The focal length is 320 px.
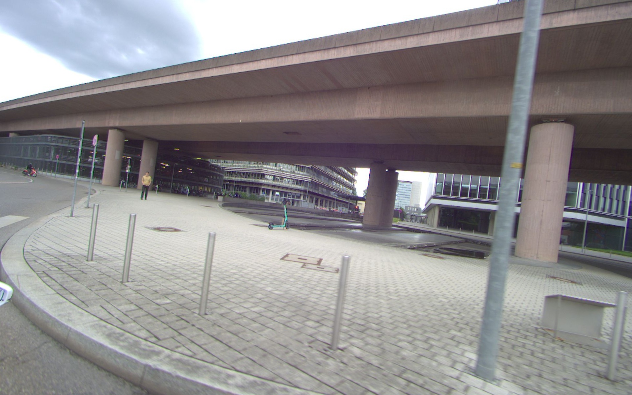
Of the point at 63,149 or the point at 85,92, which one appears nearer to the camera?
the point at 85,92

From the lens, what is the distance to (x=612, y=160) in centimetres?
2772

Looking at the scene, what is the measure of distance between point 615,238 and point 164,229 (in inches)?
2851

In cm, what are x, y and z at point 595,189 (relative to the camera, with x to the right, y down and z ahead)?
(4554, -268, 5317)

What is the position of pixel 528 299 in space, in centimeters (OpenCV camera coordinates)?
(450, 191, 694)

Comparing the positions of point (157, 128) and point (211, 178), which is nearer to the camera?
point (157, 128)

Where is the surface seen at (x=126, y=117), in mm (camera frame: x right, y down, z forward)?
(-24684, -11077, 42053)

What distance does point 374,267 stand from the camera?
8149 millimetres

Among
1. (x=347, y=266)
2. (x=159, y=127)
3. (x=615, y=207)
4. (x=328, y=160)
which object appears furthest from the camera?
(x=615, y=207)

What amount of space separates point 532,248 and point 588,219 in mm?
47888

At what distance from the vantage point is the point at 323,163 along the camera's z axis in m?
48.6

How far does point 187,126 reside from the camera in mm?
35642

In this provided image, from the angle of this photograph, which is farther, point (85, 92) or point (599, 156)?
point (85, 92)

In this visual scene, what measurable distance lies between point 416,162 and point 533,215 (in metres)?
20.0

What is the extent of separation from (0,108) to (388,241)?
8030cm

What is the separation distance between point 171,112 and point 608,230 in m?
71.4

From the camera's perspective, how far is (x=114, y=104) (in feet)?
136

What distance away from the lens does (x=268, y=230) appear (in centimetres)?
1319

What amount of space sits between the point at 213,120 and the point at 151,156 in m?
21.4

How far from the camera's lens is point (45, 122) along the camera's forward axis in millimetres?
58715

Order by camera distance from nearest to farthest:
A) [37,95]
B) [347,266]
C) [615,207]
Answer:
[347,266]
[37,95]
[615,207]

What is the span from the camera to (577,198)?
52.4 metres

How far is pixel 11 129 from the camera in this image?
2815 inches
